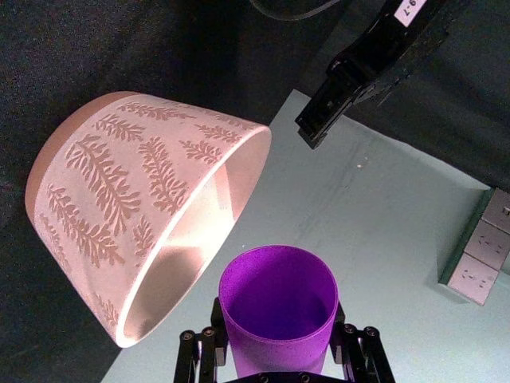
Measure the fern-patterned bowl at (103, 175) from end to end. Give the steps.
True span: about 10.0 cm
Opposite edges: (71, 282), (196, 107)
Span in pixels = sqrt((196 - 71)^2 + (282 - 107)^2) = 215 px
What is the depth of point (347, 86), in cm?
18.3
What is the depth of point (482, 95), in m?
0.623
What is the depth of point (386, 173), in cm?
78.7
